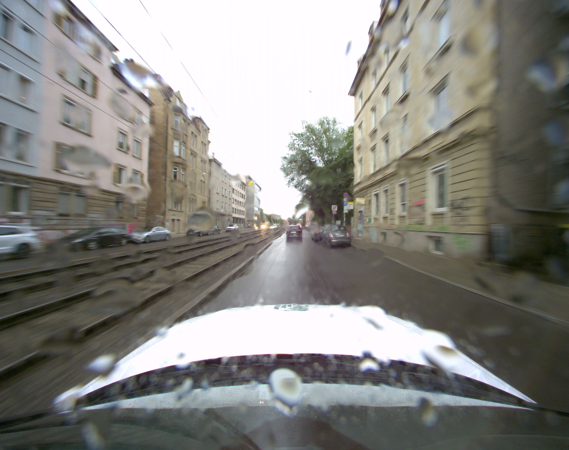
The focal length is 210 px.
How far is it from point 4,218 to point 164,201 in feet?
51.1

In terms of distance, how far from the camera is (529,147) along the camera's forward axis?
286 inches

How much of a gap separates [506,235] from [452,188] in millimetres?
2414

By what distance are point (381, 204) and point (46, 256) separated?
19381 millimetres

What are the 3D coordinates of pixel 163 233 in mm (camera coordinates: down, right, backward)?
(899, -12179, -20774)

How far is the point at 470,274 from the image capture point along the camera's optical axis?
5.94m

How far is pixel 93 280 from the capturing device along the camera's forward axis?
584 cm

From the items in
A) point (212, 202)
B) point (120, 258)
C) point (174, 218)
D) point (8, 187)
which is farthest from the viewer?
point (212, 202)

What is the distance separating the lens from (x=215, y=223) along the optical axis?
46.1 metres

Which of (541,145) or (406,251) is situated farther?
(406,251)

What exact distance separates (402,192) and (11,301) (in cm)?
1521

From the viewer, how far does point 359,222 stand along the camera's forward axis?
20.6 metres

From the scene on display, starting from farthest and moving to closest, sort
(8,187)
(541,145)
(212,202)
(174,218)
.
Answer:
1. (212,202)
2. (174,218)
3. (8,187)
4. (541,145)

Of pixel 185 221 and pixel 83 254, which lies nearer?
pixel 83 254

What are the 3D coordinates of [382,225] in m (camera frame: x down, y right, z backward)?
(0.14, 6.60, -14.99)

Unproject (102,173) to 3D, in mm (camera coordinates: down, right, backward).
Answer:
(-4287, -15950, -18279)

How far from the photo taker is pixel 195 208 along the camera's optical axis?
36325 mm

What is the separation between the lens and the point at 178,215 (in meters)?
30.6

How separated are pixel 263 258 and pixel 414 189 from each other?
27.4ft

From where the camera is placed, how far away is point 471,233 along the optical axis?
24.2 ft

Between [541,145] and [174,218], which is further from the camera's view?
[174,218]

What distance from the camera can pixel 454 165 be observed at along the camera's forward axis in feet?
27.1

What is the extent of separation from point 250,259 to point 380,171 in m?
11.6
